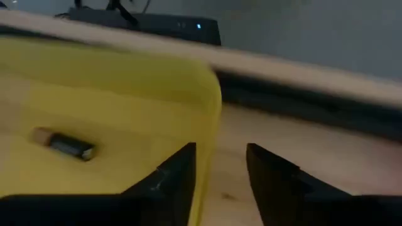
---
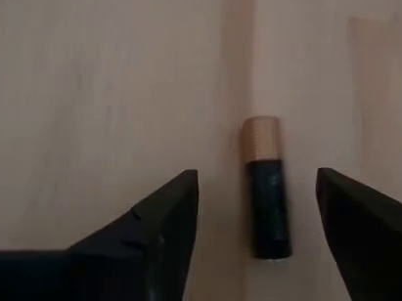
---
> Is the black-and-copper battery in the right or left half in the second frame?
Right
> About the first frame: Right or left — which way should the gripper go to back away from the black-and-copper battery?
Right
